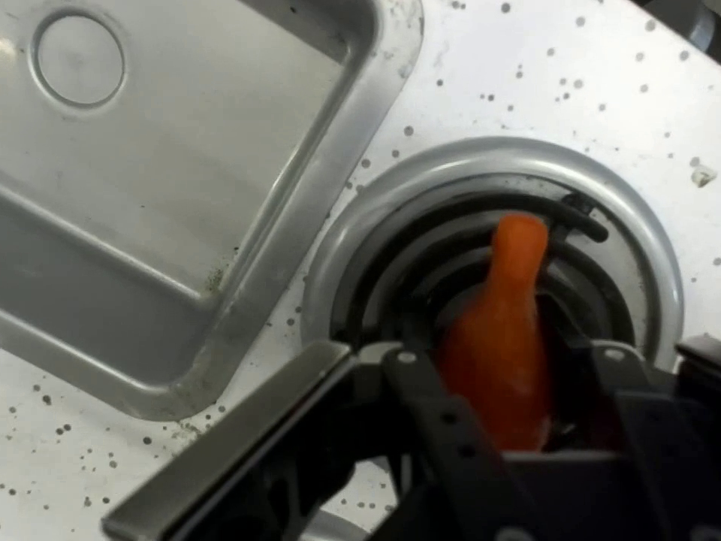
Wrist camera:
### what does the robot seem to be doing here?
picking up or placing an orange object

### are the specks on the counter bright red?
no, they're dark grey

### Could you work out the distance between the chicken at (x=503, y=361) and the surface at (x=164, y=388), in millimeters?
120 millimeters

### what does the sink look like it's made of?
it looks like it's made of grey metal, or plastic made to look like it.

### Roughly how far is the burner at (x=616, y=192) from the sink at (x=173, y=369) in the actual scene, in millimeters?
166 millimeters

